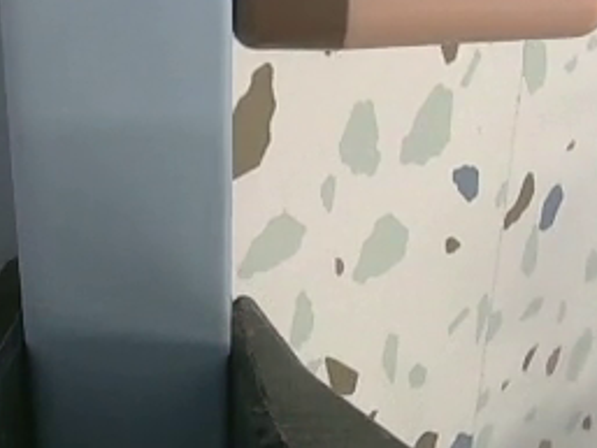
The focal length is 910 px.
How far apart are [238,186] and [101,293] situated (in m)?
0.077

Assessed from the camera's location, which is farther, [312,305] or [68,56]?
[312,305]

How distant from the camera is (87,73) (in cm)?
10.4

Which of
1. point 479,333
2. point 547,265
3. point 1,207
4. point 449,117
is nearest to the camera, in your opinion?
point 1,207

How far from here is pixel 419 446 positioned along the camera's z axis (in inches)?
10.80

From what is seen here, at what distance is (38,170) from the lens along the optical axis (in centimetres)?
10.7

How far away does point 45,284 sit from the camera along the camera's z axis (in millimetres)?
112

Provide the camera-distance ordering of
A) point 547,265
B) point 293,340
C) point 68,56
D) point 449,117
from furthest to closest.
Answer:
point 547,265 > point 449,117 > point 293,340 > point 68,56

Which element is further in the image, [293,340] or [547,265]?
[547,265]

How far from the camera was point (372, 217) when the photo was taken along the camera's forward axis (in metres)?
0.225

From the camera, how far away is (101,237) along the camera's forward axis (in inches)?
4.37

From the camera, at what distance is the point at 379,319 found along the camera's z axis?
0.240 m

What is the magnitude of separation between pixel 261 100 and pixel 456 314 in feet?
0.374

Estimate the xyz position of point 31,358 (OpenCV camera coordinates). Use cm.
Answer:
(-3.5, 1.8, 11.8)

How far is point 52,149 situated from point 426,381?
0.182m

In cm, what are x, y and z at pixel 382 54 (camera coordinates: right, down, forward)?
(1.9, -3.9, 21.1)

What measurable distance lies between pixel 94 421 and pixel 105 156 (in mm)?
37

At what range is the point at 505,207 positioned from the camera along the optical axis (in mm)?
277

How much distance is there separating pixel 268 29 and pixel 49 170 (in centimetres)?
3.2

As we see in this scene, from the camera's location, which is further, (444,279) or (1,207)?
(444,279)

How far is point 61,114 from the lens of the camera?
10.5 centimetres

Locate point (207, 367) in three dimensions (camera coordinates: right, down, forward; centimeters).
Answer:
(-1.2, 1.9, 12.0)

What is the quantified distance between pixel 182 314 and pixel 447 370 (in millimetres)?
171
